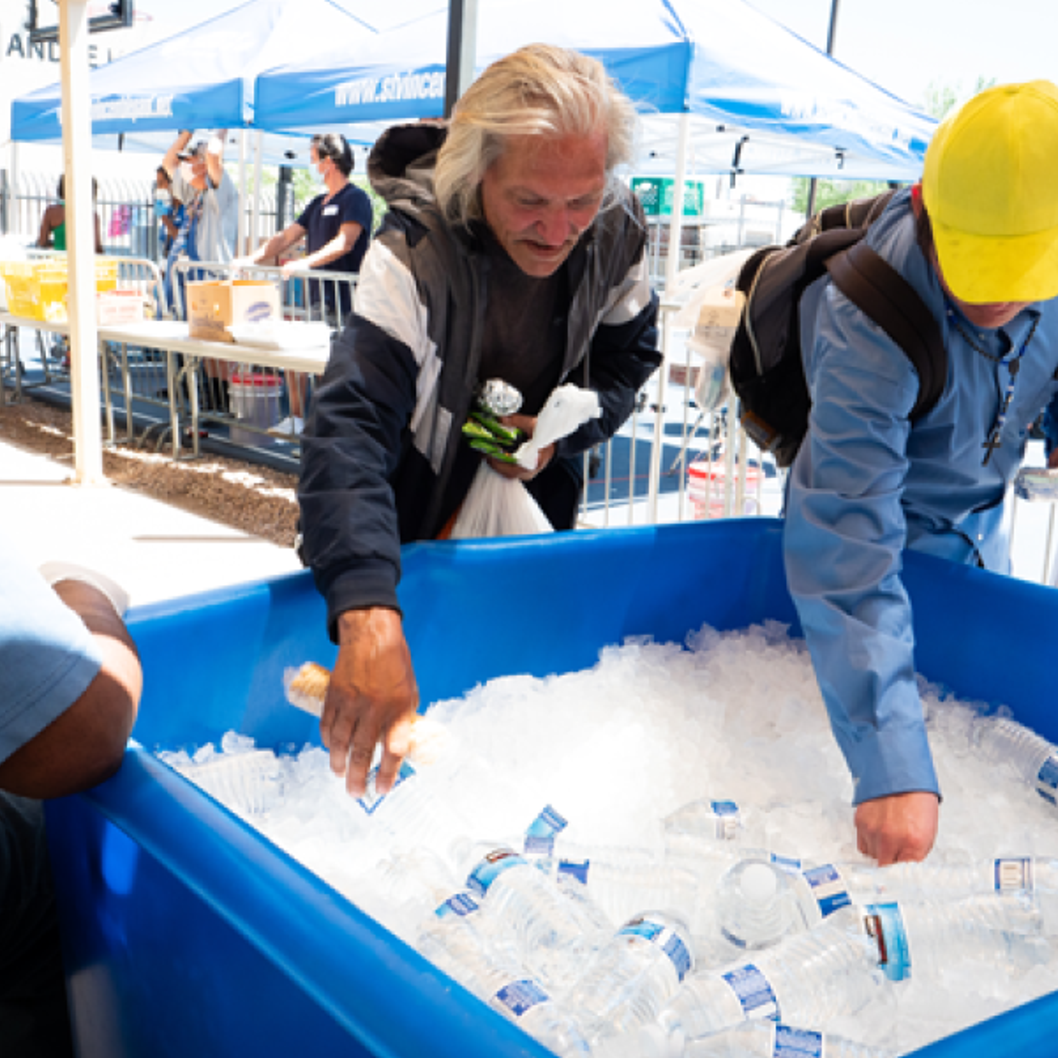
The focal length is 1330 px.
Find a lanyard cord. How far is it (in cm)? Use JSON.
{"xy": [1009, 364], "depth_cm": 142.8}
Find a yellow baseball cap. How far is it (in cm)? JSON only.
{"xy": [1009, 193], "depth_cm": 117.3}
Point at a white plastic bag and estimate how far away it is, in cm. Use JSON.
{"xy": [512, 494], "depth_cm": 162.0}
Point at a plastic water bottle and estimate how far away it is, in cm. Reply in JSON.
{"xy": [984, 877], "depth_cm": 116.8}
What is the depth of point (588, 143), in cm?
134.1
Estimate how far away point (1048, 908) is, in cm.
114.8
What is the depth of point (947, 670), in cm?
159.0
